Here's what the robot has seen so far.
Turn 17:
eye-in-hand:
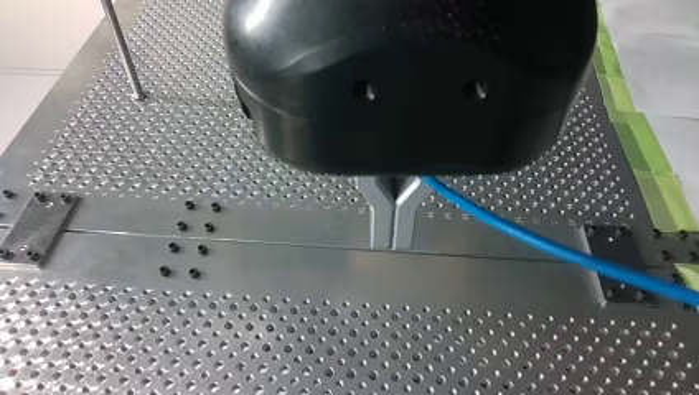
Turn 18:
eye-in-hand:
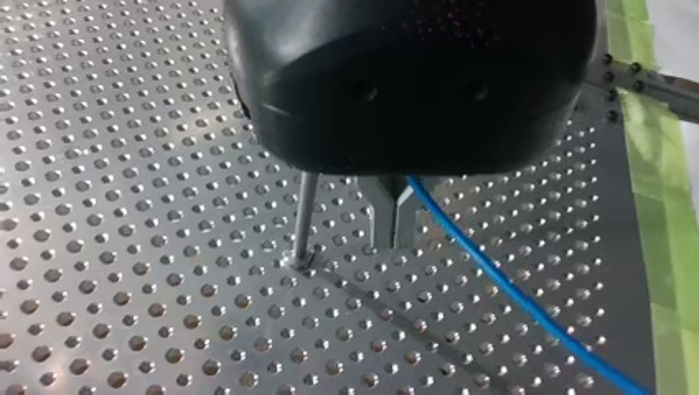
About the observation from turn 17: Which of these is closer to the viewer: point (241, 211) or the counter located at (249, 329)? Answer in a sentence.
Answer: Pretty sure it's the counter located at (249, 329).
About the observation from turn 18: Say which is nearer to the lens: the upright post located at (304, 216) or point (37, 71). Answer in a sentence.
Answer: Pretty sure it's the upright post located at (304, 216).
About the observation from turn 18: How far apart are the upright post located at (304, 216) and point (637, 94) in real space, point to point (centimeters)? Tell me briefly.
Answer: Somewhere around 37.2 centimeters.
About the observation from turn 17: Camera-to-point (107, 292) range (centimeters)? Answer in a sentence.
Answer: It's roughly 50.2 centimeters from the lens.
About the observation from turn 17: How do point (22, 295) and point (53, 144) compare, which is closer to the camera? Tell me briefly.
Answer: Should be point (22, 295).
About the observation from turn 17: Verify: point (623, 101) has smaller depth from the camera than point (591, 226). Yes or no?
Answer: No
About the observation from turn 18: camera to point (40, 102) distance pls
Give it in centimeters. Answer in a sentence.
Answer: The depth is 34.5 centimeters.
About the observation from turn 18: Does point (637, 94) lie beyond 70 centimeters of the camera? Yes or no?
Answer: No
